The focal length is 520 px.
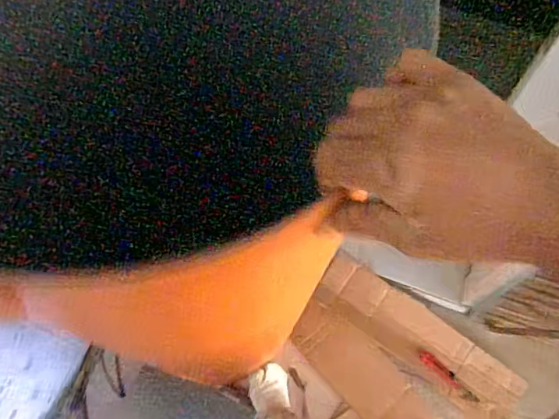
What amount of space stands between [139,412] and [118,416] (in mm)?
52

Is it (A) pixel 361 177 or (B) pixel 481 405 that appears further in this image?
(B) pixel 481 405

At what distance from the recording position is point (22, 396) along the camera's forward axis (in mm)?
1146

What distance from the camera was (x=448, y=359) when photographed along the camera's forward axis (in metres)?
1.38

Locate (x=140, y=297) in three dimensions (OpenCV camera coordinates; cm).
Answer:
(-36.0, 22.9, 139.1)

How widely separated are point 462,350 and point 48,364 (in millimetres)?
1014

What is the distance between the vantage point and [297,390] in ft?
4.53

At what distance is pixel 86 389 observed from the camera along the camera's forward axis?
1.34 meters

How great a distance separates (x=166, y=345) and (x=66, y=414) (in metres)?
0.28

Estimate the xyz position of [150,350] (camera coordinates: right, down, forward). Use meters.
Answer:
(-0.329, 0.362, 1.377)

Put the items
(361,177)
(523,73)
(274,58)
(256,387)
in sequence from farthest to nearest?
(256,387) → (523,73) → (274,58) → (361,177)

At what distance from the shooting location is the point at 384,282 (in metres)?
1.45

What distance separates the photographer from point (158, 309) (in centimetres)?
139.7

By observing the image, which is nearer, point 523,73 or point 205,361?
point 523,73

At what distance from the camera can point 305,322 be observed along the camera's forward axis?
140.6 centimetres

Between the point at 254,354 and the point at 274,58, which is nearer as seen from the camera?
the point at 274,58

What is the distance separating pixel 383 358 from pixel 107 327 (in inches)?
28.58

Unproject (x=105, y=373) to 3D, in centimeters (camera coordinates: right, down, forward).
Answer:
(-43.4, 41.0, 135.2)

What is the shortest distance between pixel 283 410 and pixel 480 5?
37.26 inches

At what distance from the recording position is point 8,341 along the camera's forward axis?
101.8 centimetres

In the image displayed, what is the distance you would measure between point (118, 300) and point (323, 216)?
120.7cm

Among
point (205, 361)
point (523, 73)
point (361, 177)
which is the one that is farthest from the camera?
point (205, 361)

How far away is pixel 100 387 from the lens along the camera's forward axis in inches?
52.85
